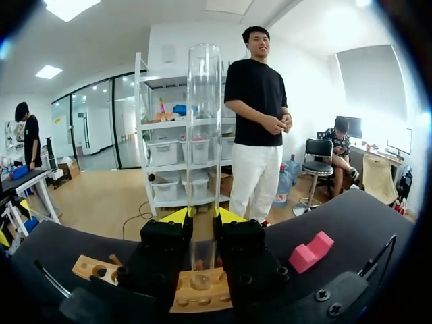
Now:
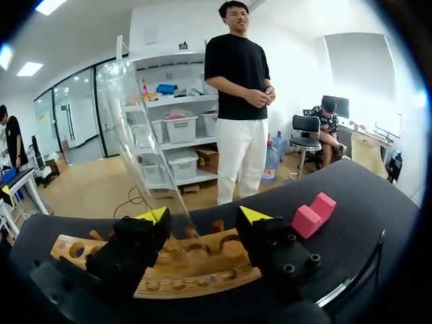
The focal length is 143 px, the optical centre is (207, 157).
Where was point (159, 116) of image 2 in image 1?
[175, 137]
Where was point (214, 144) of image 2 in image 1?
[229, 167]
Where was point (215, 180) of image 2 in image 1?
[227, 202]
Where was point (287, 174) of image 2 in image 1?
[298, 198]
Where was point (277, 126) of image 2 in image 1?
[290, 149]
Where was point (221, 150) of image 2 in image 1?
[236, 174]
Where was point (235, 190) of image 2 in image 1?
[246, 213]
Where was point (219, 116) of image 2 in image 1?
[235, 141]
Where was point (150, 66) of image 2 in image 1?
[168, 85]
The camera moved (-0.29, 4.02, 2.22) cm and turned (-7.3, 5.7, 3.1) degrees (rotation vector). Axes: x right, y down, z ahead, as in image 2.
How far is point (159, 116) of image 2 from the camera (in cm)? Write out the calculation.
In image 1: (175, 137)
Lens distortion: small
Corrected for the turn = (175, 137) rotated by (7.3, -5.7, -3.1) degrees = (157, 119)
Disparity in y = 119 - 116 = 3 px, too small to triangulate
Depth ≈ 157.3 cm
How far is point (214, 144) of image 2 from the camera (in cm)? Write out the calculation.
In image 1: (229, 167)
Lens distortion: small
Corrected for the turn = (229, 167) rotated by (7.3, -5.7, -3.1) degrees = (215, 148)
Disparity in y = 148 - 144 = 4 px, too small to triangulate
Depth ≈ 159.5 cm
